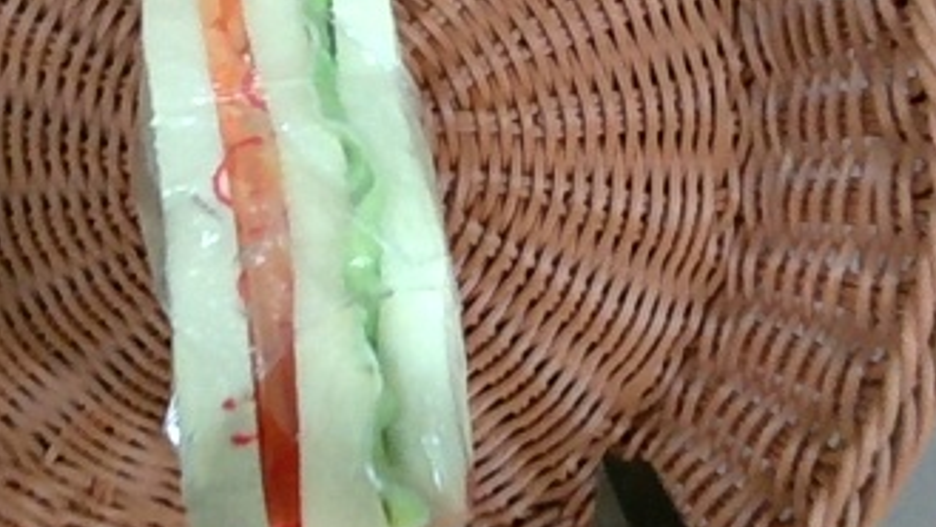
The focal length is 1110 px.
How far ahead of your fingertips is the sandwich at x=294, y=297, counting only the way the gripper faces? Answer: about 0.025 m
